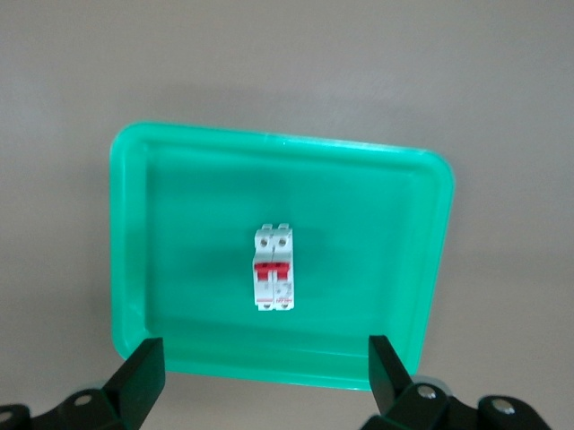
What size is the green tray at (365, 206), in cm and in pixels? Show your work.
True size: about 32.9 cm
Edge pixels: (111, 242), (436, 273)
Apparent size = sqrt((436 - 111)^2 + (273 - 242)^2) = 326 px
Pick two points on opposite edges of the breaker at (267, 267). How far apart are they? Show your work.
True size: about 3.5 cm
Edge pixels: (253, 267), (292, 267)
Apparent size = 292 - 253 = 39 px
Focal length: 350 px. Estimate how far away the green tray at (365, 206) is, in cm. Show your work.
Depth = focal length * true size / apparent size = 350 * 32.9 / 326 = 35.3 cm
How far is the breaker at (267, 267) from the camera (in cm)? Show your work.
Depth = focal length * true size / apparent size = 350 * 3.5 / 39 = 31.4 cm
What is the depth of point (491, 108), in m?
0.338
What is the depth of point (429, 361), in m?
0.398
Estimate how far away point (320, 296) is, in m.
0.385
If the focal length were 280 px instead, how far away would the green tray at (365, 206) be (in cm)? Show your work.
Depth = focal length * true size / apparent size = 280 * 32.9 / 326 = 28.3 cm
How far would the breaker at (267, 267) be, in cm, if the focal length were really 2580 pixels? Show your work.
Depth = focal length * true size / apparent size = 2580 * 3.5 / 39 = 231.5 cm
